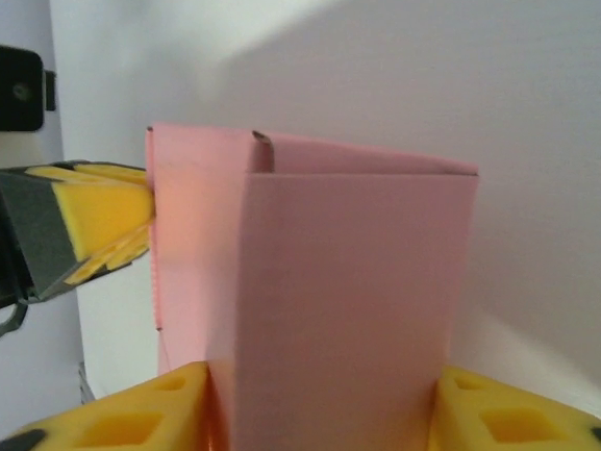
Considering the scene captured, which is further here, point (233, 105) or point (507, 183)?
point (233, 105)

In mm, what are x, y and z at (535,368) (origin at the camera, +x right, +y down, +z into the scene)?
(57, 35, 96)

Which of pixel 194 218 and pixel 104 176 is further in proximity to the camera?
pixel 104 176

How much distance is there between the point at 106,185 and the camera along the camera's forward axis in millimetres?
177

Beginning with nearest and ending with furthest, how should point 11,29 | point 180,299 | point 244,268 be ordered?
point 244,268, point 180,299, point 11,29

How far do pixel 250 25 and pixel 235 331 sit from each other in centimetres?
15.5

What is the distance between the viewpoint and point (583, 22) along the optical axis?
8.1 centimetres

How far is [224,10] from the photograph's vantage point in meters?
0.19

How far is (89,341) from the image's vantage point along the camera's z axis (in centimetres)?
62.0

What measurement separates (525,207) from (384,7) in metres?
0.07

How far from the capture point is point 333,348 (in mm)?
68

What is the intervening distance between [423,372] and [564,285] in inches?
1.64

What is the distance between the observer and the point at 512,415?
70mm

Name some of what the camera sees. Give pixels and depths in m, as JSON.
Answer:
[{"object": "box", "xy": [343, 322], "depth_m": 0.067}]

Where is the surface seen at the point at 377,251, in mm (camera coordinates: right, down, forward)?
(13, 4, 66)

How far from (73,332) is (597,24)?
2.557 feet

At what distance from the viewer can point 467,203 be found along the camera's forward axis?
0.225ft

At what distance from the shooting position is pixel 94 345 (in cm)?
59.1
